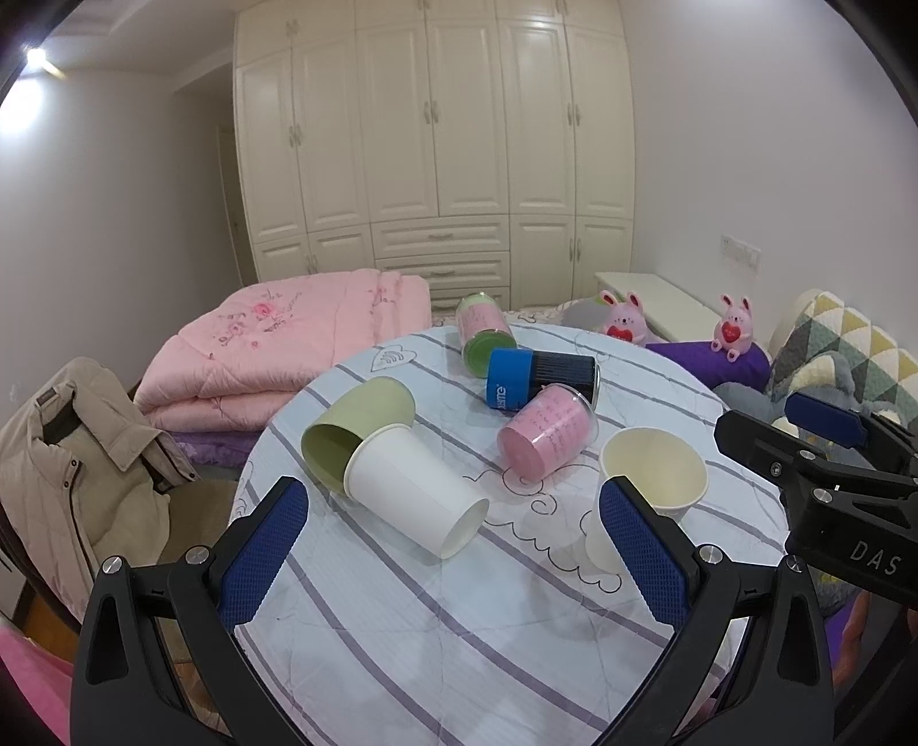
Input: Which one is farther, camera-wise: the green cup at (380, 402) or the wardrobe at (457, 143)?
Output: wardrobe
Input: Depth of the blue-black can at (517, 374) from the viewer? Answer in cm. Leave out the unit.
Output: 33.8
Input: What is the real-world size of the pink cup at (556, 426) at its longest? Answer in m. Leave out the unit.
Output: 0.084
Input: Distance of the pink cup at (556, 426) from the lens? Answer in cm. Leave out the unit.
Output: 27.1
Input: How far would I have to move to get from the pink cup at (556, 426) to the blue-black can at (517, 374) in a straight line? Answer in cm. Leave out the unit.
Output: 8.1
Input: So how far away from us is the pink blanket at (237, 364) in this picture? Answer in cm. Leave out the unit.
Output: 81.2
